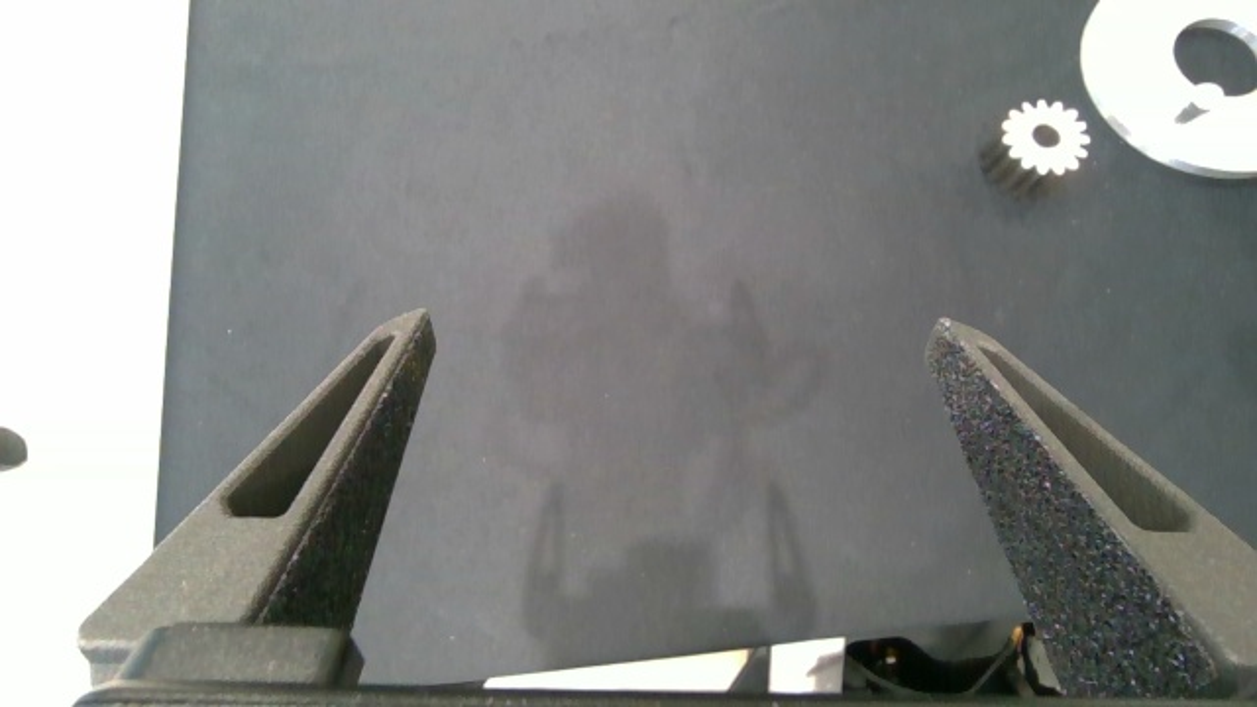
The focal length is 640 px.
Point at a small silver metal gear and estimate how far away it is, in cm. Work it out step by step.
Position in the image: (1036, 150)
Endpoints: (1003, 124), (1069, 170)
Apparent span = √((1069 - 1003)² + (170 - 124)²) = 80 px
True span ≈ 4.0 cm
Distance = focal length · true span / apparent span = 640 · 4.0 / 80 = 32.0 cm
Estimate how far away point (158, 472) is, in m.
0.33
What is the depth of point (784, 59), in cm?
37.2
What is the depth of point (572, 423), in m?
0.33
